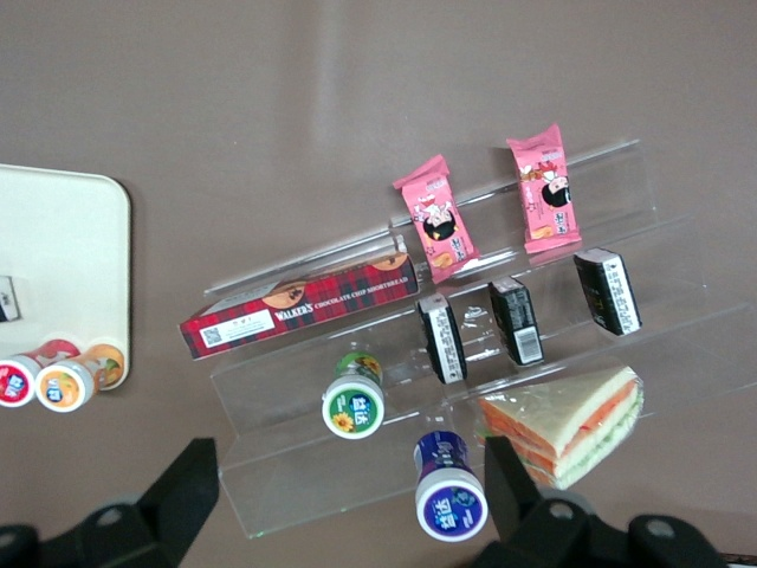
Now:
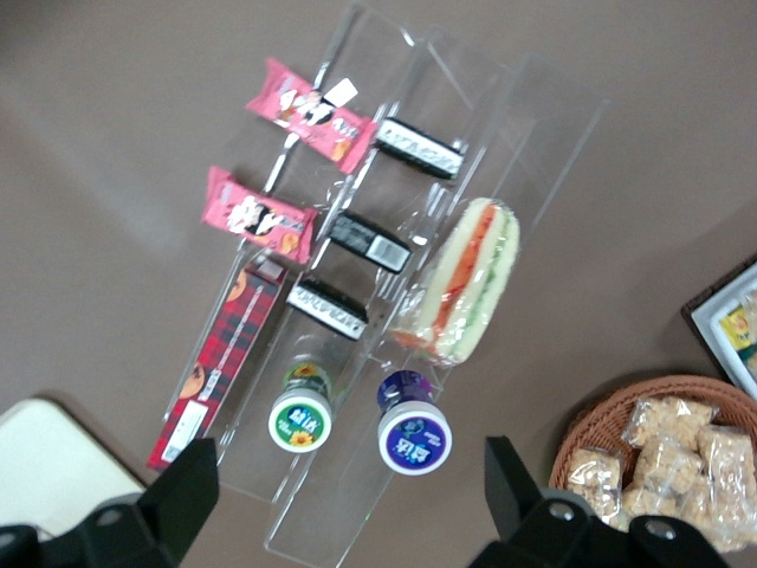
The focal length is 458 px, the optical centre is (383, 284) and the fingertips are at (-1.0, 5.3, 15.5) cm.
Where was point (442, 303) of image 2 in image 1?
[575, 433]
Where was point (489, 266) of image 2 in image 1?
[611, 429]
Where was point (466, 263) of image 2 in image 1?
[601, 413]
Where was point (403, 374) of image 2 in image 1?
[458, 440]
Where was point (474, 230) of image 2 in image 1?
[618, 392]
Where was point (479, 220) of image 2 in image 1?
[623, 387]
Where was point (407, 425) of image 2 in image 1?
[461, 493]
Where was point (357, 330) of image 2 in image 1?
[452, 377]
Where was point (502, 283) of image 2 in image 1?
[610, 449]
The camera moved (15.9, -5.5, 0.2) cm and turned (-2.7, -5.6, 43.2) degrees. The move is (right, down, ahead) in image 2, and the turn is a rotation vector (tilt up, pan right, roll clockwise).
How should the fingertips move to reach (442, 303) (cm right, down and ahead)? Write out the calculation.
Match in image 1: (575, 433)
Lens distortion: small
With the camera's turn undone = (575, 433) rotated by (2.7, 5.6, -43.2) degrees = (671, 223)
Parallax in x = 671 − 442 = 229 px
Pixels from centre = 671 − 383 = 288 px
Depth = (focal length × move right − pixels from centre × move ahead) / parallax = (458 × 15.9 − 288 × 0.2) / 229 = (7282.2 − 57.6) / 229 = 7224.6 / 229 = 31.5 cm
Right of the camera = (x − centre x) × depth / focal length = (442 − 383) × 31.5 / 458 = 4.1 cm
Down from the camera = (y − centre y) × depth / focal length = (303 − 284) × 31.5 / 458 = 1.3 cm
From the fingertips = (right, down, depth) − fingertips = (4.1, 1.3, 31.5) − (-1.0, 5.3, 15.5) = (5.1, -4.0, 16.0) cm
If I closed now, would that point be between the fingertips? no
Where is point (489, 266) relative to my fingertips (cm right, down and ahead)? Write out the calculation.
Match in image 1: (611, 429)
Lens distortion: small
With the camera's turn undone = (611, 429) rotated by (2.7, 5.6, -43.2) degrees = (698, 194)
Parallax in x = 698 − 489 = 209 px
Pixels from centre = 698 − 383 = 315 px
Depth = (focal length × move right − pixels from centre × move ahead) / parallax = (458 × 15.9 − 315 × 0.2) / 209 = (7282.2 − 63) / 209 = 7219.2 / 209 = 34.5 cm
Right of the camera = (x − centre x) × depth / focal length = (489 − 383) × 34.5 / 458 = 8.0 cm
Down from the camera = (y − centre y) × depth / focal length = (266 − 284) × 34.5 / 458 = -1.4 cm
From the fingertips = (right, down, depth) − fingertips = (8.0, -1.4, 34.5) − (-1.0, 5.3, 15.5) = (9.0, -6.7, 19.0) cm
If I closed now, would that point be between the fingertips? no
